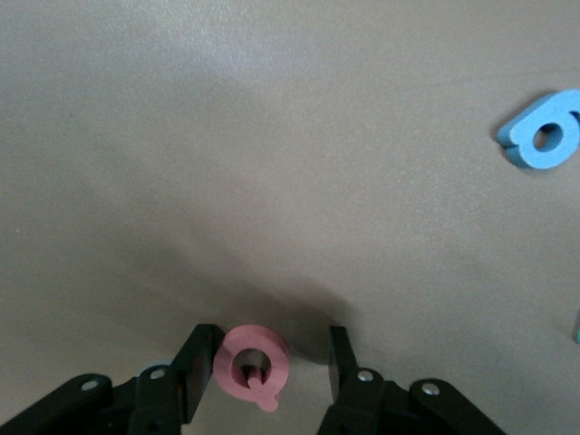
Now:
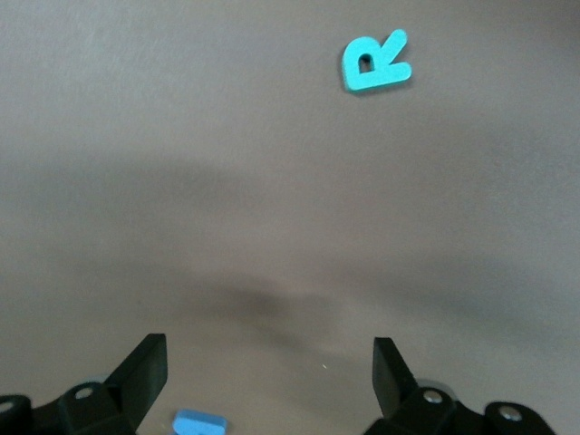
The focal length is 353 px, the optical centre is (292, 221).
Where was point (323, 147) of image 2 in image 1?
[523, 392]
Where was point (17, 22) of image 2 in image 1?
[226, 155]
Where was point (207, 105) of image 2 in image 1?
[414, 313]
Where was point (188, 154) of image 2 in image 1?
[369, 358]
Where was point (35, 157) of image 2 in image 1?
[185, 309]
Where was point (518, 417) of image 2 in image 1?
on the gripper
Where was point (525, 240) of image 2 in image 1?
out of view
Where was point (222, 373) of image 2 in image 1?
out of view
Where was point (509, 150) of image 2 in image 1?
out of view
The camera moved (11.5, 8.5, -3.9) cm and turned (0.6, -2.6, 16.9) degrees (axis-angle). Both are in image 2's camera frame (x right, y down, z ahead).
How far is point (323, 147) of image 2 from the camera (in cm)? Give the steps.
Match in image 1: (523, 392)
Lens distortion: small
Without the rotation = (523, 392) rotated by (-0.6, 2.6, -16.9) degrees = (590, 323)
Disparity in x = 590 - 323 = 267 px
Pixels from centre = 590 - 292 = 298 px
Depth = (focal length * move right - pixels from centre * move ahead) / disparity = (353 * 11.5 - 298 * (-3.9)) / 267 = (4059.5 - (-1162.2)) / 267 = 5221.7 / 267 = 19.6 cm
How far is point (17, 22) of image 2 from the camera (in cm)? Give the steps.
Match in image 1: (226, 155)
Lens distortion: small
Without the rotation = (226, 155) rotated by (-0.6, 2.6, -16.9) degrees = (227, 179)
Disparity in x = 227 - 17 = 210 px
Pixels from centre = 227 - 292 = -65 px
Depth = (focal length * move right - pixels from centre * move ahead) / disparity = (353 * 11.5 - (-65) * (-3.9)) / 210 = (4059.5 - 253.5) / 210 = 3806 / 210 = 18.1 cm
